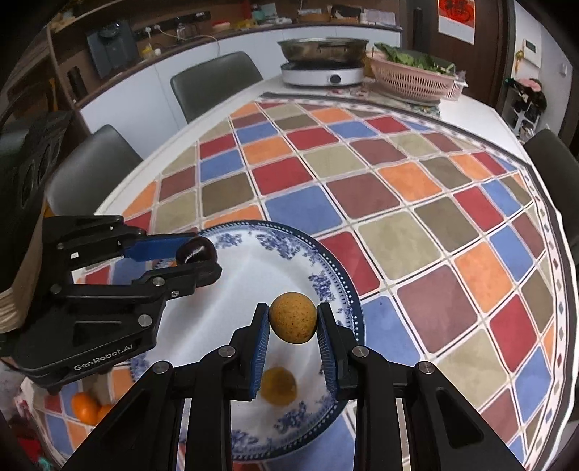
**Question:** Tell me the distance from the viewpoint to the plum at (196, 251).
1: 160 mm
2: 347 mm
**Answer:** 1

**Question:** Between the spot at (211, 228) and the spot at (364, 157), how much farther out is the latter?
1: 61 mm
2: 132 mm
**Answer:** 1

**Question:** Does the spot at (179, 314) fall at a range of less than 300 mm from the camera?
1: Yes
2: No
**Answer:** 1

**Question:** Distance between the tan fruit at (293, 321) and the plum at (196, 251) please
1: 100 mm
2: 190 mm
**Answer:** 1

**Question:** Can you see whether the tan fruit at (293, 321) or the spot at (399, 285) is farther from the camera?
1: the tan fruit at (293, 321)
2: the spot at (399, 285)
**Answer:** 2

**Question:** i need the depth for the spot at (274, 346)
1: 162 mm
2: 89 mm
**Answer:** 1

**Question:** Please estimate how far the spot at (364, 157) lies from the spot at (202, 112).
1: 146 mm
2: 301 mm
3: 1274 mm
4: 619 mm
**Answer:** 4

